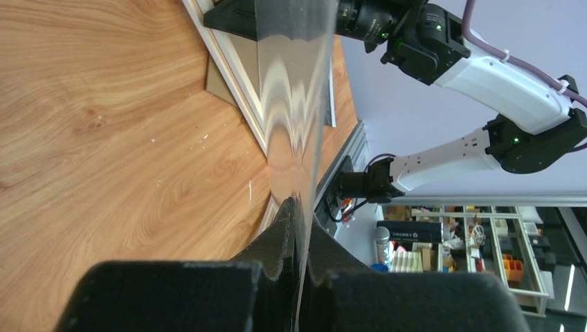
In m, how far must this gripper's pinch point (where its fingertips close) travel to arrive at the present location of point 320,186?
0.489

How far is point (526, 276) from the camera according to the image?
3.854m

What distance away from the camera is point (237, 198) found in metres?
0.396

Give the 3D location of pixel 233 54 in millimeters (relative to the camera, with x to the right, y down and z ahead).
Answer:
(-85, -148, 387)

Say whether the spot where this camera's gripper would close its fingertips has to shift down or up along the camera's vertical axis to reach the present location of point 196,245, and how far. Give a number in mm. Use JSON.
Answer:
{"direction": "down", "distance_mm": 67}

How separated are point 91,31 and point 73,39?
1.8cm

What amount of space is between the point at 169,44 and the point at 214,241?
0.223 m

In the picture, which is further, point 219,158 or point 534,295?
point 534,295

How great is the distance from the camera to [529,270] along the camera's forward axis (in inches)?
152.57

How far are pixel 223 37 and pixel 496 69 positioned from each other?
1.076 ft

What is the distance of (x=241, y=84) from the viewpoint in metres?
0.400

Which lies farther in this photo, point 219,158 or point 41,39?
point 219,158

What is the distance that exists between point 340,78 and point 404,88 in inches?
8.32

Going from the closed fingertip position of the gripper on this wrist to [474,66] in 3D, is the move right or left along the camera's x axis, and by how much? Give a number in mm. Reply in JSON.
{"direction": "right", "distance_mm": 202}

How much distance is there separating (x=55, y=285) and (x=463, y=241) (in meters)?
4.792

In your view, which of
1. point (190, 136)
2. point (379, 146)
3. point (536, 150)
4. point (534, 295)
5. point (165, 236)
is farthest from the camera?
point (534, 295)

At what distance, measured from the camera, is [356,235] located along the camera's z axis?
32.58 inches

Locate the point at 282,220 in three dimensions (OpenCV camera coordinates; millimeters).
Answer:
(-6, 19, 109)

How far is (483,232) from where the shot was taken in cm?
419.6

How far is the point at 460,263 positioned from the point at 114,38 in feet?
15.444

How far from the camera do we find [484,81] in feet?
1.157

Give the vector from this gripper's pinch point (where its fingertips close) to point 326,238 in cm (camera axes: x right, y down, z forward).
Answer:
(1.0, 0.4, -5.6)

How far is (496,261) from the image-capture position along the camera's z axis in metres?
3.985

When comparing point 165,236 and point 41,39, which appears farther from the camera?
point 165,236

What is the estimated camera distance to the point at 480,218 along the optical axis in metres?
4.286

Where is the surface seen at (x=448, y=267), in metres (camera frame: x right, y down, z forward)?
(2.057, 1.357, 4.098)

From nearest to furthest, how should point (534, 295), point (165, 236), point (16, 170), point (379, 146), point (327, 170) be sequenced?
point (16, 170), point (165, 236), point (327, 170), point (379, 146), point (534, 295)
